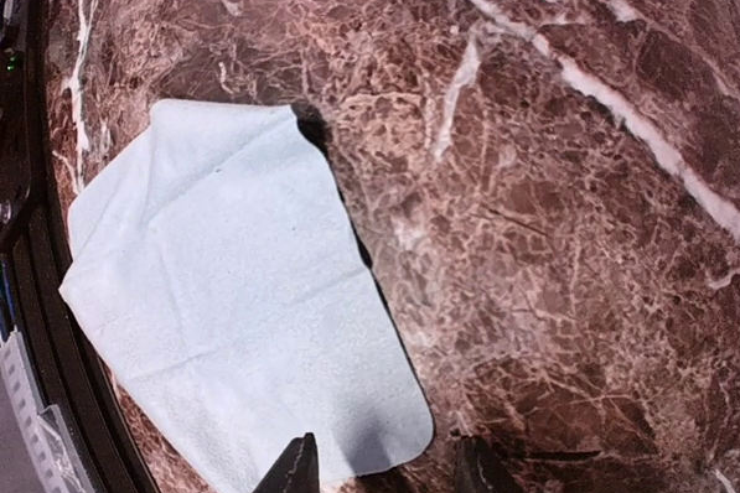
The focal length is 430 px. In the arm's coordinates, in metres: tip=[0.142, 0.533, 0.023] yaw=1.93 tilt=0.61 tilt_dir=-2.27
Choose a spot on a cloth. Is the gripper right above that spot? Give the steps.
Cloth: pixel (218, 284)
Where the gripper would land: (397, 444)
Offset right in the image ≈ -0.055 m
Offset up in the image ≈ 0.042 m
Image right, in the arm's axes = (cos(yaw), sin(yaw)) = (cos(1.93), sin(1.93)) = (-0.352, 0.936)
Image up, in the arm's axes = (-sin(yaw), cos(yaw)) = (-0.936, -0.352)
Move = offset right * image right + offset up * image up = -0.055 * (-0.352, 0.936) + 0.042 * (-0.936, -0.352) = (-0.020, -0.066) m
Target = tip + move = (0.142, 0.533) + (-0.020, -0.066) = (0.122, 0.467) m
Distance to move = sqrt((-0.020)^2 + (-0.066)^2) = 0.069 m
Lined up (within 0.02 m)? 0.069 >= 0.02, so no
